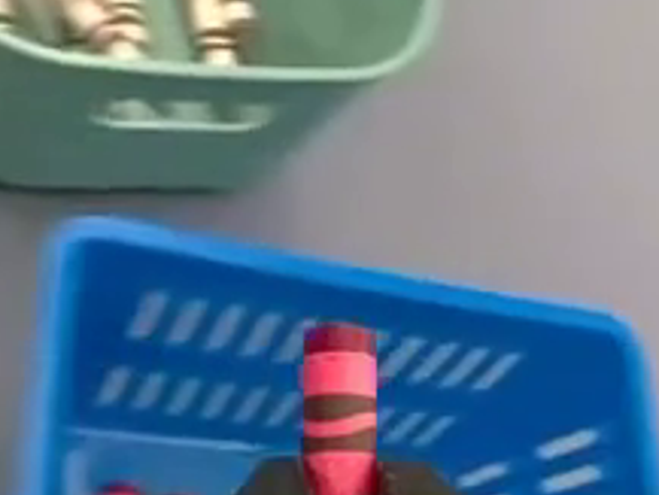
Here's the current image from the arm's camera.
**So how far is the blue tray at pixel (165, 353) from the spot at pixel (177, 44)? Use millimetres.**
93 mm.

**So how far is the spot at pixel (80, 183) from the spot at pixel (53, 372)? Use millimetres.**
77 mm.

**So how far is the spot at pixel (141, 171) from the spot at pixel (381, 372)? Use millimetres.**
65 mm.

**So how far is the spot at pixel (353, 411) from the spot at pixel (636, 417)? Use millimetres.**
98 mm.

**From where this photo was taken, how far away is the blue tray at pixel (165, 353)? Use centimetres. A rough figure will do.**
18 cm.

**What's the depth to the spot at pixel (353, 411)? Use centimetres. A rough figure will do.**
10 cm.

